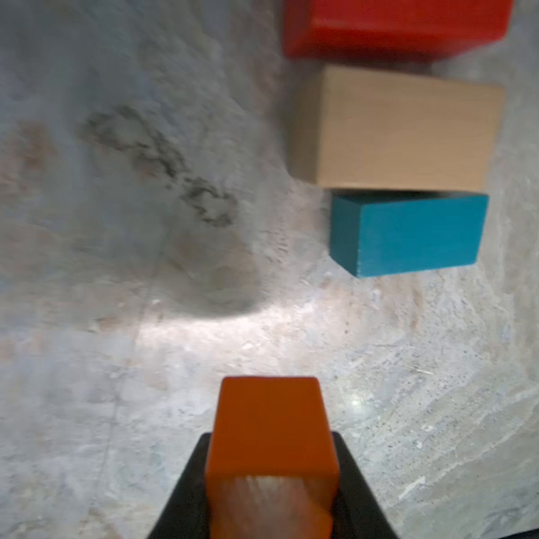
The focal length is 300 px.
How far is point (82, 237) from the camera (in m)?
0.109
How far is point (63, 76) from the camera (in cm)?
9.3
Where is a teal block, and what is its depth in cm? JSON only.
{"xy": [394, 232], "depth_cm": 10.7}
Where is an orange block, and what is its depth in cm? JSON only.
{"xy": [271, 472], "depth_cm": 6.6}
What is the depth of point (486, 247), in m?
0.146
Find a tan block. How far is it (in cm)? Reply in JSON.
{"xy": [385, 130], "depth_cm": 9.1}
